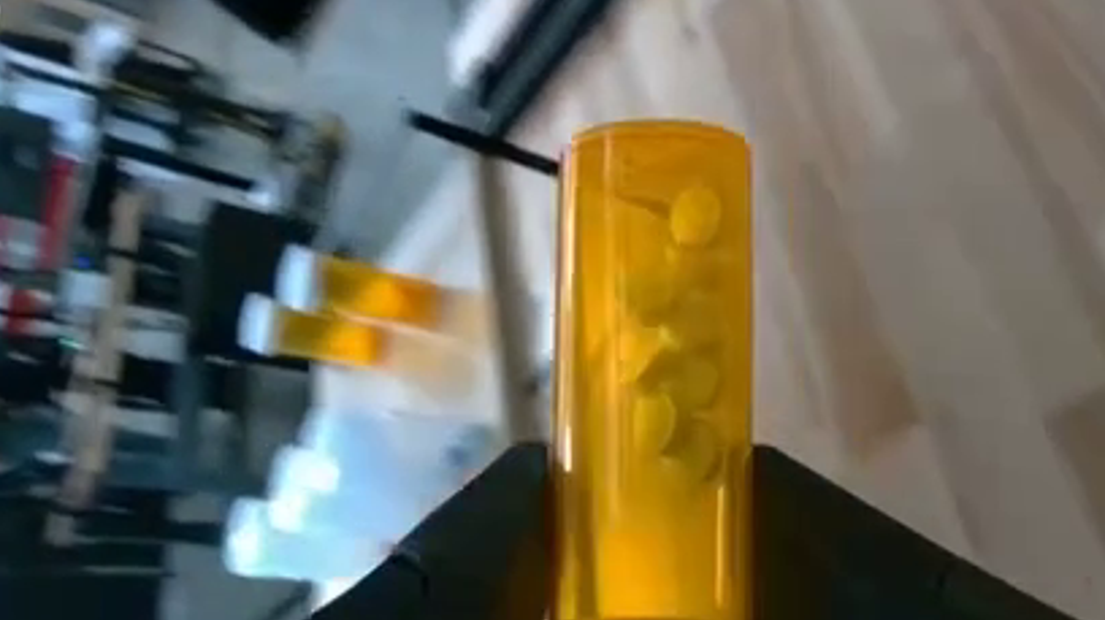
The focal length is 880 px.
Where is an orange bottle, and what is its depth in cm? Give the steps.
Pixel: (656, 383)
Endpoints: (553, 429), (751, 429)
Apparent size = 751 − 553 = 198 px
Real size ≈ 2.1 cm
Depth = focal length × real size ÷ apparent size = 880 × 2.1 ÷ 198 = 9.3 cm
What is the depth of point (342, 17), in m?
4.31
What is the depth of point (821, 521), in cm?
8.2
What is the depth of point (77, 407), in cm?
341.3
